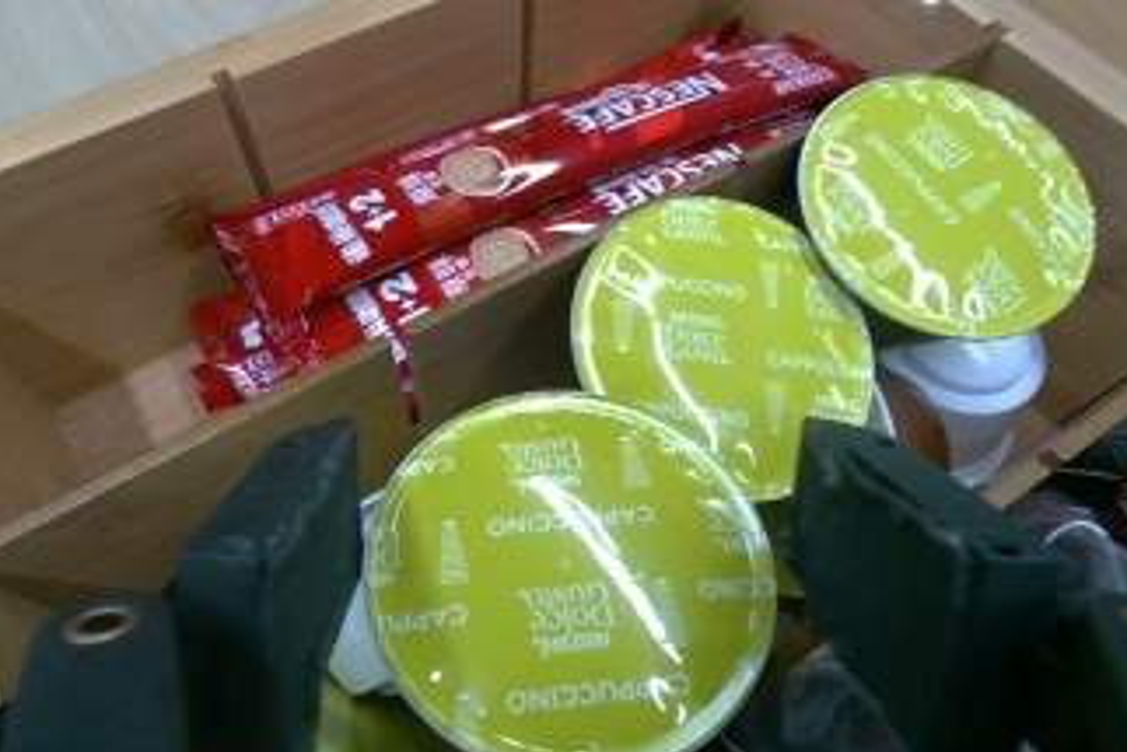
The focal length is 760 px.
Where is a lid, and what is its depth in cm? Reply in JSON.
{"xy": [568, 575], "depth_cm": 8.5}
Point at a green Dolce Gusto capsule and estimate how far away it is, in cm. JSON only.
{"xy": [719, 330], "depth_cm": 12.3}
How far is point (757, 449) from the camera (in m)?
0.120
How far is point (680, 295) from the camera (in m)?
0.124
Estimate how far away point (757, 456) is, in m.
0.120
